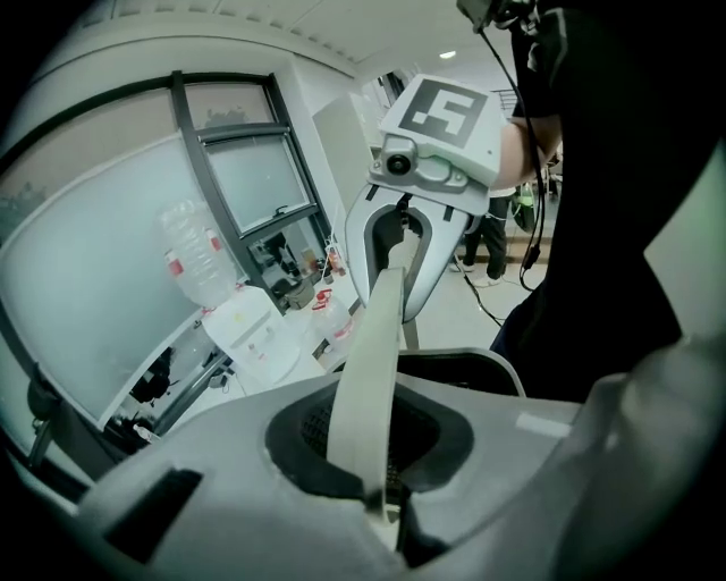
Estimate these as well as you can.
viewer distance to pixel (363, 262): 0.141 meters
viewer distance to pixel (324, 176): 1.401 meters
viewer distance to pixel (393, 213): 0.144 meters
